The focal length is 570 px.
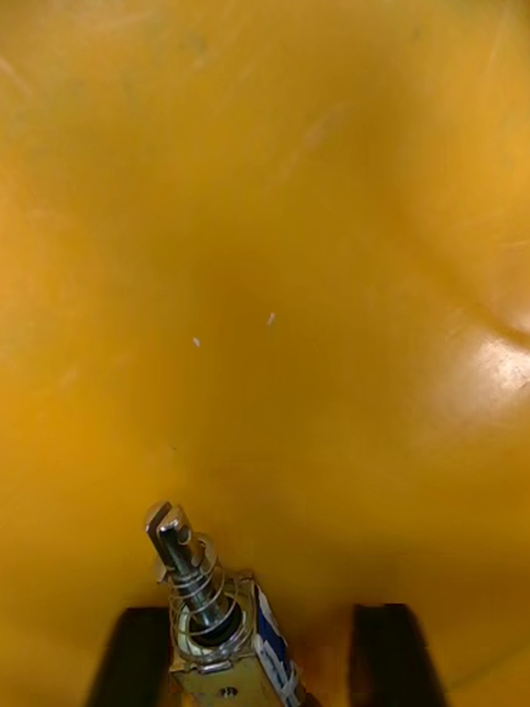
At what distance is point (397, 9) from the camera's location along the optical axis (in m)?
0.06

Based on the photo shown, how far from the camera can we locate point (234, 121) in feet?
0.20

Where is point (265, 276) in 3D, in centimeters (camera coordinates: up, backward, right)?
(1.0, -7.1, 0.0)

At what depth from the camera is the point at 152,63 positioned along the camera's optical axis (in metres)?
0.06

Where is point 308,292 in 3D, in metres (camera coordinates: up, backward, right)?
(0.008, -0.073, 0.006)

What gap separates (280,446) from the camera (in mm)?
84

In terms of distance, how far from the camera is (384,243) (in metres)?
0.07

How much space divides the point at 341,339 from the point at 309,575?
0.05 m

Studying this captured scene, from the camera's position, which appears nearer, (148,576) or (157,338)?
(157,338)

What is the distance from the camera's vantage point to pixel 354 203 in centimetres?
6.8

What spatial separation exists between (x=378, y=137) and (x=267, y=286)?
0.02 meters

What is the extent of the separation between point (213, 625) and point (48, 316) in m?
0.05

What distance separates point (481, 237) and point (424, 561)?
2.33 inches

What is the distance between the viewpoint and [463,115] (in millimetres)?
64

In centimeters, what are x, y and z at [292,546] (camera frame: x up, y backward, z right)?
(-3.3, -9.5, 0.5)

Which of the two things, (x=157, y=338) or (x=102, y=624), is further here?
(x=102, y=624)

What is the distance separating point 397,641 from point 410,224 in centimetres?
6.5

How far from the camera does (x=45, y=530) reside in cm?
8.9

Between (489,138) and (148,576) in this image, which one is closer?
(489,138)

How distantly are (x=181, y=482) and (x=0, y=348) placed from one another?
0.03m

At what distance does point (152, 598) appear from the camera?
98 millimetres
